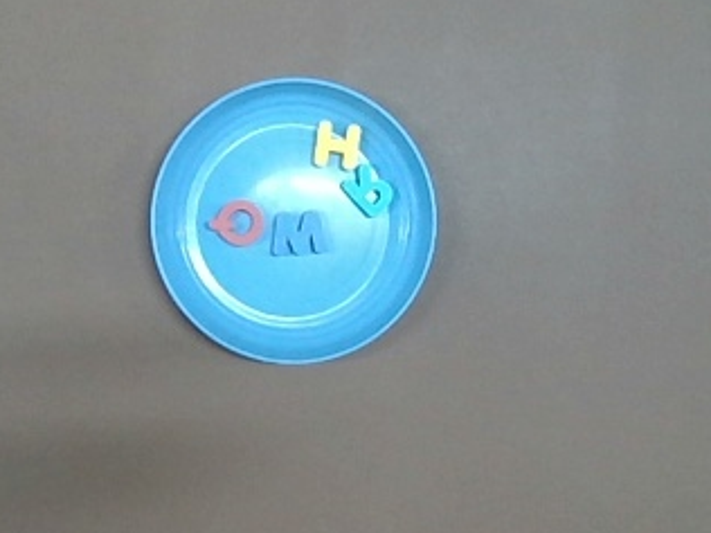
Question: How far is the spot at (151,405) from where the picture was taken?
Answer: By my estimate, the spot at (151,405) is 0.619 m from the camera.

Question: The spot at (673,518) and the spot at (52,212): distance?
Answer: The distance of the spot at (673,518) from the spot at (52,212) is about 0.507 m.

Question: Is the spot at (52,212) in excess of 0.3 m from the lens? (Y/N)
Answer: Y

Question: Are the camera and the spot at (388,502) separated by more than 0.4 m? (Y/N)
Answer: Y

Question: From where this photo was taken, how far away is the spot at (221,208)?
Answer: The distance from the camera to the spot at (221,208) is 0.616 m.

